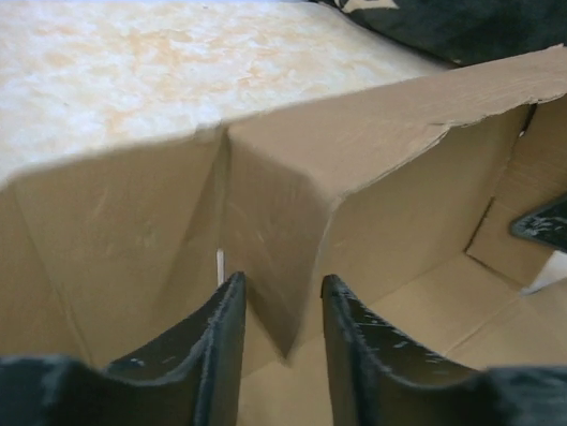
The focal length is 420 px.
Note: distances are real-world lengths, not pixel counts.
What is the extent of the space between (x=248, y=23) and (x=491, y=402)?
0.58m

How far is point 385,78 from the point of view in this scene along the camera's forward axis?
53.7 cm

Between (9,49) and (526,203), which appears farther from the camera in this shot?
(9,49)

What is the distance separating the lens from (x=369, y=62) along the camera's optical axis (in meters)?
0.55

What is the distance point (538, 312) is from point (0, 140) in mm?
475

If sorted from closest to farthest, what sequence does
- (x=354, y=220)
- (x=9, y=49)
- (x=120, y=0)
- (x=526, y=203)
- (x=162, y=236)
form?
(x=162, y=236)
(x=354, y=220)
(x=526, y=203)
(x=9, y=49)
(x=120, y=0)

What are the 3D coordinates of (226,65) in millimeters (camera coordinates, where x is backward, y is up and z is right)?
(-483, 167, -65)

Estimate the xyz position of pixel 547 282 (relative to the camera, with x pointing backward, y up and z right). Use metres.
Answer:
(-0.376, -0.064, 0.241)

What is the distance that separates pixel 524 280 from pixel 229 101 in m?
0.33

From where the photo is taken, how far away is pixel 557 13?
455 mm

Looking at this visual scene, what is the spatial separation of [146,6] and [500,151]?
0.45 meters

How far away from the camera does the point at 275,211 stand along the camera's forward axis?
140mm

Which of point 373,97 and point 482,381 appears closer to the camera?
point 482,381

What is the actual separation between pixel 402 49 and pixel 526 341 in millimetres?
428

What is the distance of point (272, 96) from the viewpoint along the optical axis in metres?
0.47

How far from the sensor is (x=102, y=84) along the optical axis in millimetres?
421

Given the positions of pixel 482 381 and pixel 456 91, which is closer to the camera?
pixel 482 381

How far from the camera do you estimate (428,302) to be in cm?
33.0

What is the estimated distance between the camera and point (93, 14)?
494mm

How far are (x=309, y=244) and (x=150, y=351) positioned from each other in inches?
2.44

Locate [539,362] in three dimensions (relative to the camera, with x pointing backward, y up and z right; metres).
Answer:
(-0.312, -0.114, 0.196)

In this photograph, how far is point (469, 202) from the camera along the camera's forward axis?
12.66 inches

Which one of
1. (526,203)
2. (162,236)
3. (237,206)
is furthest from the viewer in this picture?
(526,203)
